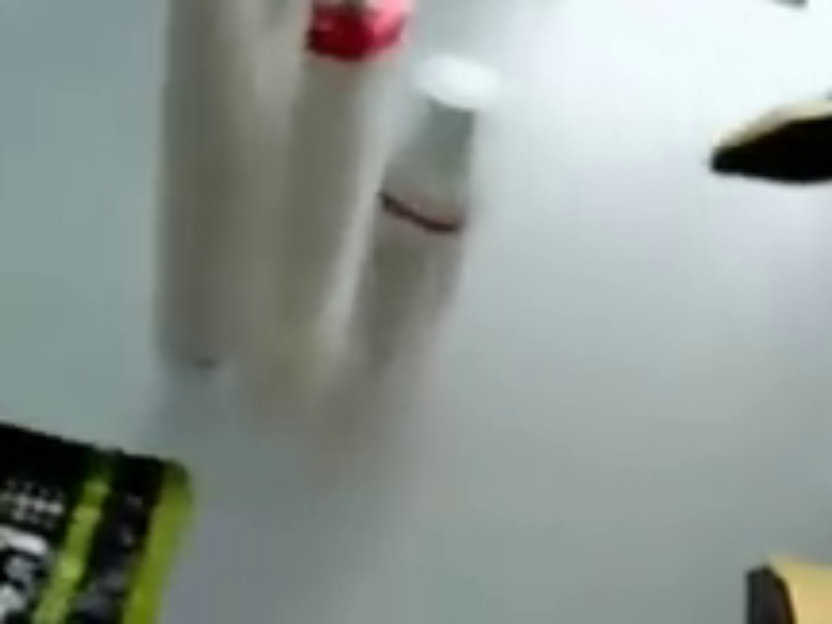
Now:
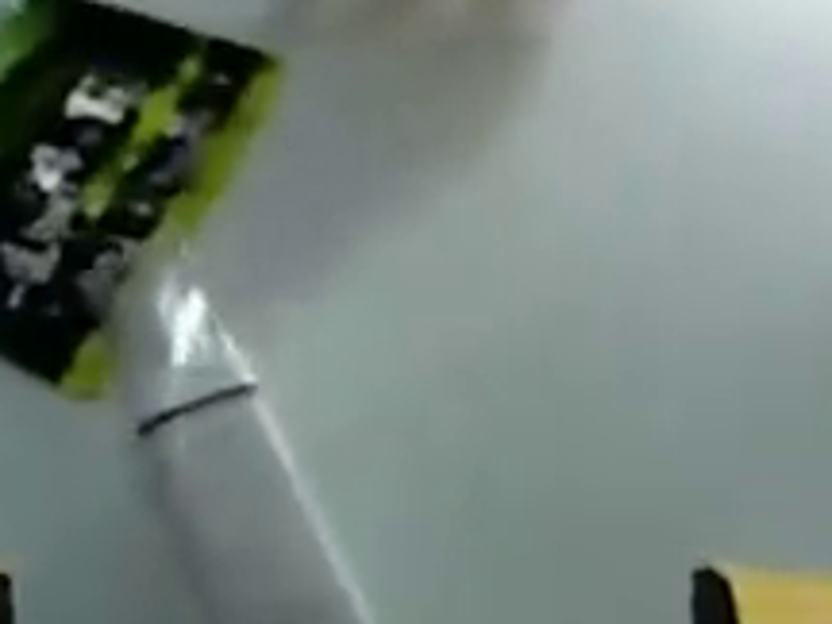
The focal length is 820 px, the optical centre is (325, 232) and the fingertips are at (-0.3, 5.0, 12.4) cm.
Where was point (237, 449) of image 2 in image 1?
out of view
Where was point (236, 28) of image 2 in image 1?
[134, 438]
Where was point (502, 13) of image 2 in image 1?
[378, 381]
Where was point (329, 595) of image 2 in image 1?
out of view
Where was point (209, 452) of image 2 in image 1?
out of view
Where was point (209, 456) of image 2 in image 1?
out of view
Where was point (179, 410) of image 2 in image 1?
out of view
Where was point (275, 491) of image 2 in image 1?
out of view
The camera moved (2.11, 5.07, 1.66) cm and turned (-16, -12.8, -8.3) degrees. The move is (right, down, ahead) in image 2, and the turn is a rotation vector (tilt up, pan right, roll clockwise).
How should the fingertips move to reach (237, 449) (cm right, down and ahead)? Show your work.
Same point in image 1: out of view, so can't triangulate
Depth by eye ≈ 15.5 cm
Right of the camera = (x - centre x) * depth / focal length = (237 - 325) * 15.5 / 820 = -1.7 cm
Down from the camera = (y - centre y) * depth / focal length = (449 - 232) * 15.5 / 820 = 4.1 cm
Offset = (right, down, depth) - fingertips = (-1.7, 4.1, 15.5) - (-0.3, 5.0, 12.4) = (-1.4, -0.9, 3.1) cm
Between the fingers? no
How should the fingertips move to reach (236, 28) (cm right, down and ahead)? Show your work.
Same point in image 1: (134, 438)
Lens distortion: small
Corrected for the turn = (134, 438) rotated by (16, 12.8, 8.3) degrees = (314, 187)
Shift in y = 187 - 28 = 159 px
Pixels from centre = 187 - 232 = -45 px
Depth = (focal length * move down - pixels from centre * move ahead) / shift = (820 * 5.07 - (-45) * 1.66) / 159 = (4157.4 - (-74.7)) / 159 = 4232.1 / 159 = 26.6 cm
Right of the camera ≈ -3.0 cm
Down from the camera ≈ -6.8 cm
Offset = (right, down, depth) - fingertips = (-3.0, -6.8, 26.6) - (-0.3, 5.0, 12.4) = (-2.7, -11.8, 14.2) cm
Between the fingers? no
